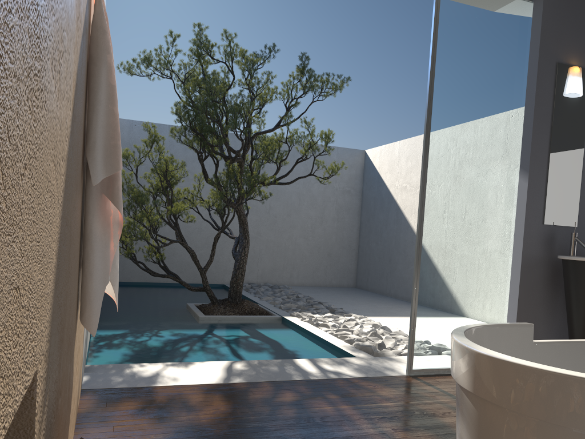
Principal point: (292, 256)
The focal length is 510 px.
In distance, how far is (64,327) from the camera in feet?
4.92

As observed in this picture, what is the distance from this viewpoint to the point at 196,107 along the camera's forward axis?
17.2 feet

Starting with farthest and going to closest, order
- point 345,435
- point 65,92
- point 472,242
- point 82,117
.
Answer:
point 472,242, point 345,435, point 82,117, point 65,92

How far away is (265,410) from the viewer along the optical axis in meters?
2.88

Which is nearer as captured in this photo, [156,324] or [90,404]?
[90,404]

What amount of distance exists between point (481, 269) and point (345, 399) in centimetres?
164

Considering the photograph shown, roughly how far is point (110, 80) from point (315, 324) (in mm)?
3980

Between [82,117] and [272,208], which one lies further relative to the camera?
[272,208]

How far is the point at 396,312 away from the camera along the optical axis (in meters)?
7.10

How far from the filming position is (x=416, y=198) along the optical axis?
8.32m

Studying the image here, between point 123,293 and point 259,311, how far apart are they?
2.50m

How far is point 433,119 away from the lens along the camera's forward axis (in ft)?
12.3

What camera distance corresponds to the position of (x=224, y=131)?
213 inches

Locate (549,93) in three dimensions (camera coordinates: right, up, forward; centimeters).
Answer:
(202, 128, 397)

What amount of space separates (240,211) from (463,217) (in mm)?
3143

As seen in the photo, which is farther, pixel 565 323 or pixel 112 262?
pixel 565 323

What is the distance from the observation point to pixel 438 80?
3.75 m

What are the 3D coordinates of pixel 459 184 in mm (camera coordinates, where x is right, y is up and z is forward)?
(1276, 550, 3871)

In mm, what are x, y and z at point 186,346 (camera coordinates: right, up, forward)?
(-944, -806, 4500)

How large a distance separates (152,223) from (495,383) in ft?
14.7

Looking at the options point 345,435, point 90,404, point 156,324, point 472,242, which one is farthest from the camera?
point 156,324

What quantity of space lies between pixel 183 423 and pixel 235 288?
12.1ft

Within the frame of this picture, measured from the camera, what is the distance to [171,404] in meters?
2.86
